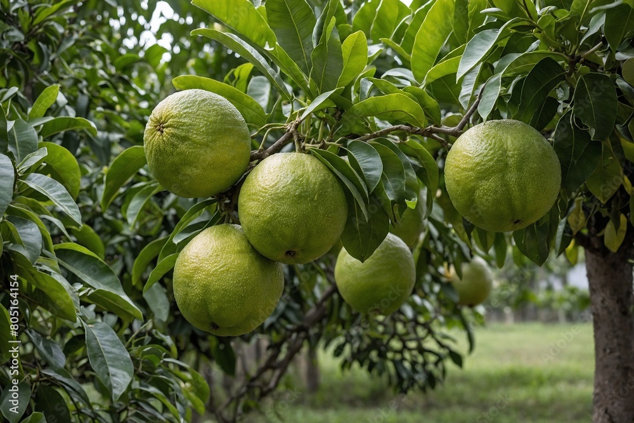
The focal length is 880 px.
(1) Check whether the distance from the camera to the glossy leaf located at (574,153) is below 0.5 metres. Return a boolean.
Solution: False
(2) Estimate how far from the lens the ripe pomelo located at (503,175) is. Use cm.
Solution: 107 centimetres.
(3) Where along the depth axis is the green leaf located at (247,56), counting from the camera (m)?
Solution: 1.13 metres.
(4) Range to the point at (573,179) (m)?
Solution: 1.15 metres.
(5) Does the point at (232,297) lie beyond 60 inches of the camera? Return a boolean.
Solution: False
